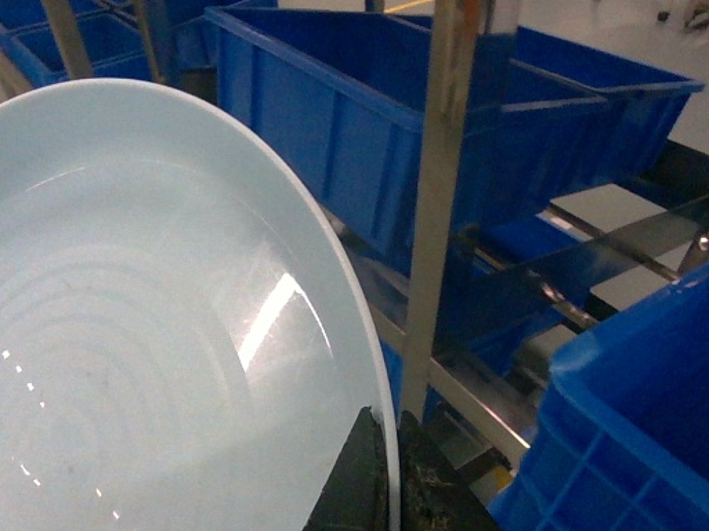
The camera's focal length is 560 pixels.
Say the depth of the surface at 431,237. 45.7 centimetres
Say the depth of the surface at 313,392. 10.8 centimetres
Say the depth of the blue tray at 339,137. 64.6 centimetres
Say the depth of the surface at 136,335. 13.0 centimetres
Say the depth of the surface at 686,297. 33.8 centimetres
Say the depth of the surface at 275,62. 71.8 centimetres
